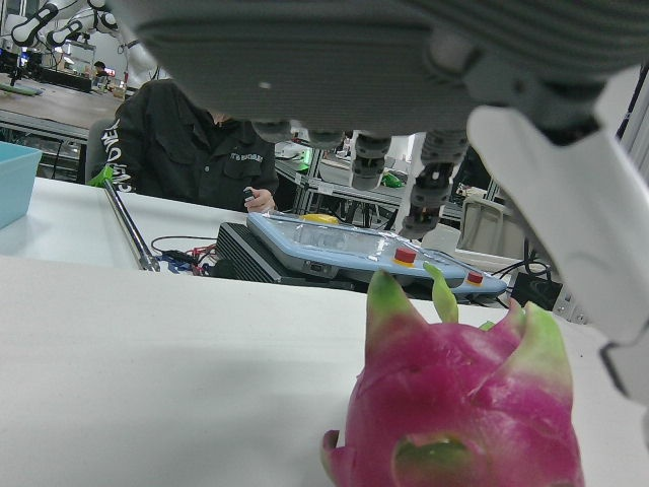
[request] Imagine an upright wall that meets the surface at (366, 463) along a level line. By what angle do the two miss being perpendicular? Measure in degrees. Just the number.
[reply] 85
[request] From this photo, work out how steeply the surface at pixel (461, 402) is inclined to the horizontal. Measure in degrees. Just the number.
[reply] 40
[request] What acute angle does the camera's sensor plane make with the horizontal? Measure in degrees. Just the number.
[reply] 75
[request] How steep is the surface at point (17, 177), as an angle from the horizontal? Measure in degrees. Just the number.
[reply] 86
